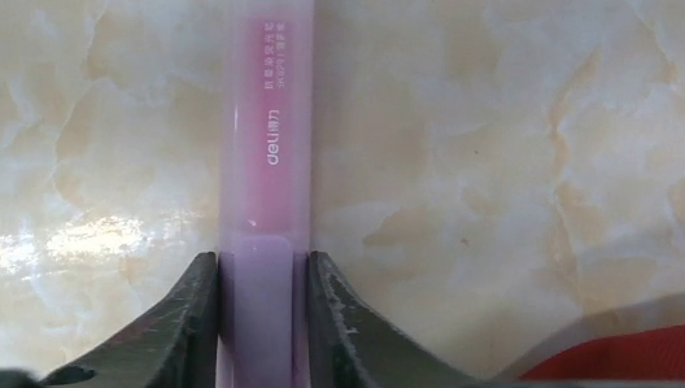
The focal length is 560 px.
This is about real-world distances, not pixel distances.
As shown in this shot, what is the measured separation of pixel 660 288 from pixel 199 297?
0.433 feet

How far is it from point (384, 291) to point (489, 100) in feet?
0.199

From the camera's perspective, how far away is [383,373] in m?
0.077

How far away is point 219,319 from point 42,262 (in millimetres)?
52

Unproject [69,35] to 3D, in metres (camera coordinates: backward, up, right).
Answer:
(-0.145, 0.043, -0.075)

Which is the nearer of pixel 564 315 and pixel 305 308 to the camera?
pixel 305 308

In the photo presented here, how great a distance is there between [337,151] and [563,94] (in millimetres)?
66

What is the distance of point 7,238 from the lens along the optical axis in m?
0.143

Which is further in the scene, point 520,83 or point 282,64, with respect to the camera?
point 520,83

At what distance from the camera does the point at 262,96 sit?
5.50 inches

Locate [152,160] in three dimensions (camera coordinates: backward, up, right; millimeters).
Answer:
(-149, 9, -52)

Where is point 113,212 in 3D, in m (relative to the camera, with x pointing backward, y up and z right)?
(-0.147, -0.005, -0.063)

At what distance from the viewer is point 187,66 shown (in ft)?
0.492

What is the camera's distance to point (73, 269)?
0.146m

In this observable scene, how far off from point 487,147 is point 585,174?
2.9 centimetres

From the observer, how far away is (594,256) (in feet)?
0.543

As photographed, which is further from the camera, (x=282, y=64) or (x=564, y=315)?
(x=564, y=315)

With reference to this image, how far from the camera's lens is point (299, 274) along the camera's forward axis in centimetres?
14.1

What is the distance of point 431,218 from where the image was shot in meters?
0.159

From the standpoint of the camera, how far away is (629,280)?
167 millimetres

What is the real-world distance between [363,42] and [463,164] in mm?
44
